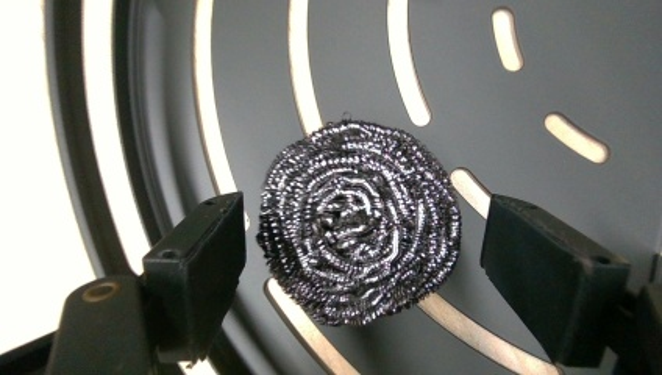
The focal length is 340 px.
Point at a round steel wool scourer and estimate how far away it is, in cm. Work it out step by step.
Location: (359, 233)
Edge pixels: (320, 130), (396, 311)
Size in the image = √((396 − 320)² + (311 − 130)²) = 196 px
Actual size ≈ 5.6 cm
Distance from the camera = focal length × actual size / size in the image = 340 × 5.6 / 196 = 9.7 cm
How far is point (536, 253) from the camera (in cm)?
7.6
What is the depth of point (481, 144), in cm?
13.0
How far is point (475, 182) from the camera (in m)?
0.13
